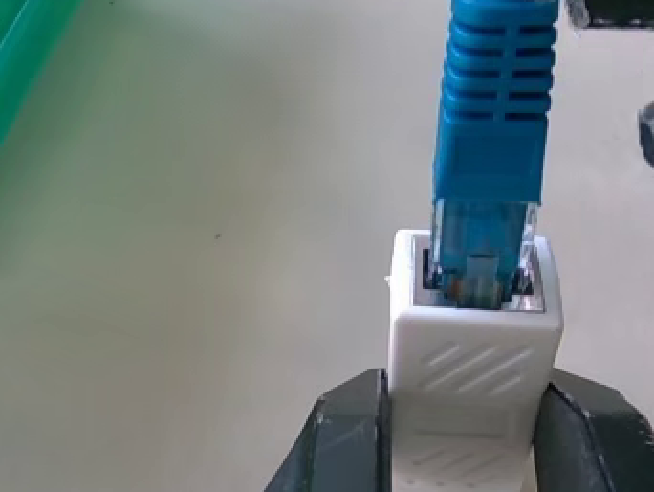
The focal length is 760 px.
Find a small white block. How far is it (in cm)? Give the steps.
Position in the image: (467, 368)
Endpoints: (388, 362), (551, 369)
Apparent size = sqrt((551 - 388)**2 + (369 - 362)**2) = 163 px
Actual size ~ 1.9 cm
Depth = focal length * actual size / apparent size = 760 * 1.9 / 163 = 8.9 cm
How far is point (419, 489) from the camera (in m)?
0.10
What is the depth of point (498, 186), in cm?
7.8
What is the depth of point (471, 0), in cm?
7.2
